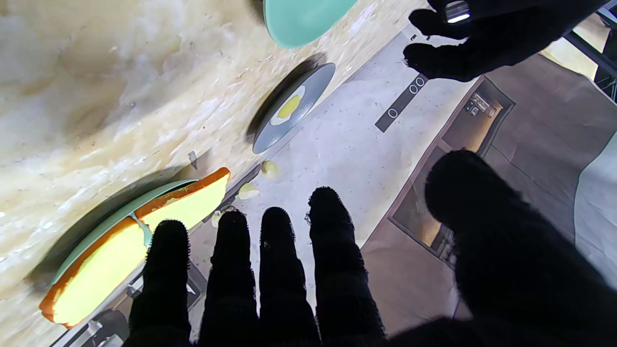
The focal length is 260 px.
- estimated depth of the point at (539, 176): 811 millimetres
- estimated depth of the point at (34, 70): 102 millimetres
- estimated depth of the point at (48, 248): 200 millimetres
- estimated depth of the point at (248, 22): 185 millimetres
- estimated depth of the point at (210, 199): 340 millimetres
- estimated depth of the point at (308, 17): 214 millimetres
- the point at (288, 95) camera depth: 328 millimetres
